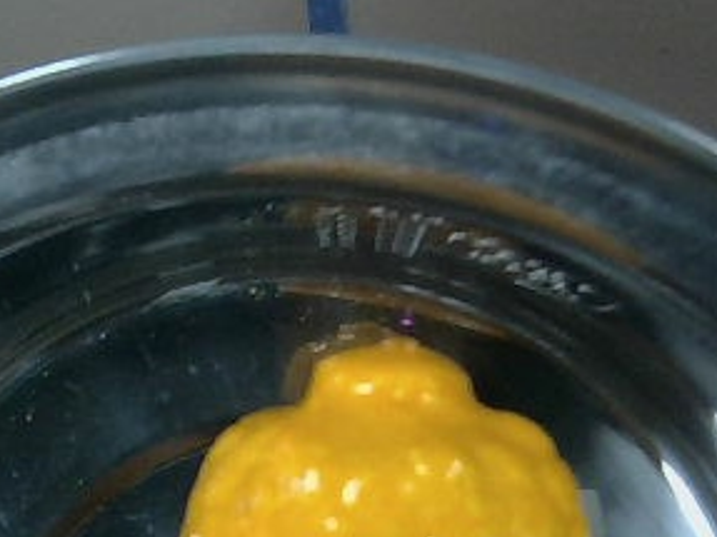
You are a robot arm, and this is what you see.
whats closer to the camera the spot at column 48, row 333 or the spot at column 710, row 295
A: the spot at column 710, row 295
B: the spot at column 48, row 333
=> A: the spot at column 710, row 295
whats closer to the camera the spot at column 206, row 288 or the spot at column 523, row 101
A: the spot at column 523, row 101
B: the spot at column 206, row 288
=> A: the spot at column 523, row 101
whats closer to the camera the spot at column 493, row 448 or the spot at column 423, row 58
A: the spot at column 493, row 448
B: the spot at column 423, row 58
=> A: the spot at column 493, row 448
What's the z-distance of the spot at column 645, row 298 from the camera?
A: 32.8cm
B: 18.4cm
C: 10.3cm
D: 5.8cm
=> B: 18.4cm
